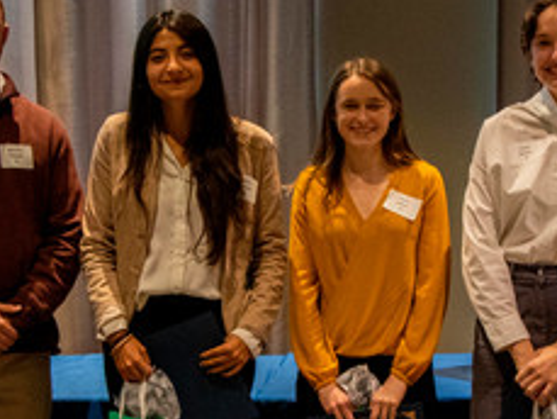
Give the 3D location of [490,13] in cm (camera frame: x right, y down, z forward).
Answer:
(76, -70, 496)

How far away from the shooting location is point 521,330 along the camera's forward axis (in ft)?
8.92

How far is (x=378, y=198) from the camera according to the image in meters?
2.84

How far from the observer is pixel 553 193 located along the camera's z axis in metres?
2.75

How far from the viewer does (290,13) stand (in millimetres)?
4783

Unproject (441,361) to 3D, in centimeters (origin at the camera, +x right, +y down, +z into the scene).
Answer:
(44, 41, 369)

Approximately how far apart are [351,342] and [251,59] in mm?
2049

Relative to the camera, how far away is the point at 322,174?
2893mm

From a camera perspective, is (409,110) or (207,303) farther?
(409,110)

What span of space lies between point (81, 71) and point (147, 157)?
192 centimetres

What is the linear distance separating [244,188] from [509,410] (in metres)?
0.72

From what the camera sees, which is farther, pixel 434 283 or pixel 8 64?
pixel 8 64

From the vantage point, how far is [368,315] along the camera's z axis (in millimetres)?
2805

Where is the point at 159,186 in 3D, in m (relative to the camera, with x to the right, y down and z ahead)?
(-0.25, -0.05, 2.86)

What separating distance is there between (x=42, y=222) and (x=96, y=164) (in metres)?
0.17

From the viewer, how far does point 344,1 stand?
4.94 m

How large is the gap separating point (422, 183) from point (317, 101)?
6.70 ft

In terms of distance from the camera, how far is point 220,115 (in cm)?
290

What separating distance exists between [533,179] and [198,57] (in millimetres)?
736

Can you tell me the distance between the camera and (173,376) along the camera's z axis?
111 inches

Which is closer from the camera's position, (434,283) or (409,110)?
(434,283)
